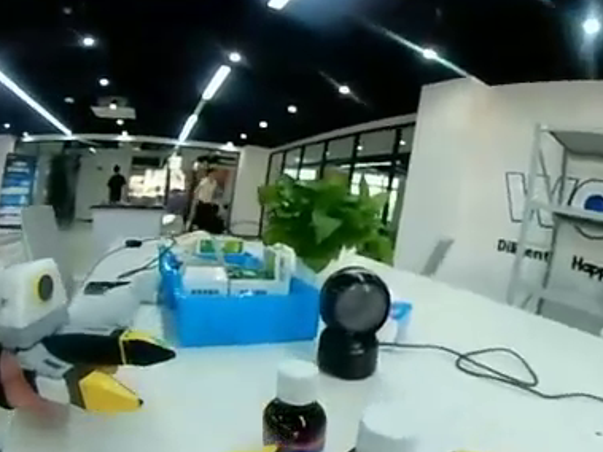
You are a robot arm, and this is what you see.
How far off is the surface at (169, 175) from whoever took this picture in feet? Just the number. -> 20.7
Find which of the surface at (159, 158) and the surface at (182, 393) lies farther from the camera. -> surface at (159, 158)
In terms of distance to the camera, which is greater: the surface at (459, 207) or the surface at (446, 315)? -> surface at (459, 207)
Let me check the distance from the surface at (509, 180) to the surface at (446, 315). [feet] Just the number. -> 8.0
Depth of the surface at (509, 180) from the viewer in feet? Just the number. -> 8.4
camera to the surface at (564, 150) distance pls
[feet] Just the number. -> 6.7
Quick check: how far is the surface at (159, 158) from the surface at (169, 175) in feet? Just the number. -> 1.5
